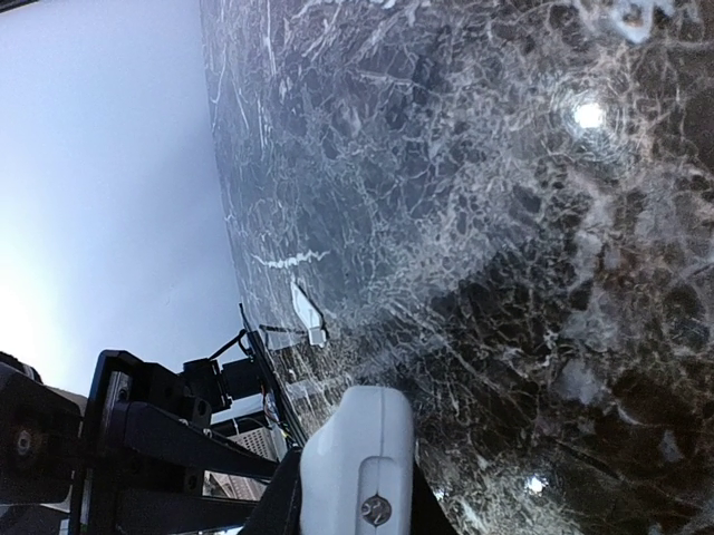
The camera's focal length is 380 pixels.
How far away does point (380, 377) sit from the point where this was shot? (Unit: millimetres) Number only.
164
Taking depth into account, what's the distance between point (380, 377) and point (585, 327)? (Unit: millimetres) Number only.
111
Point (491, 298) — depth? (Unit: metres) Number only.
0.088
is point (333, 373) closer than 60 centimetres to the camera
Yep
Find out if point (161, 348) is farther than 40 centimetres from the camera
Yep
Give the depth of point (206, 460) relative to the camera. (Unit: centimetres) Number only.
12.4
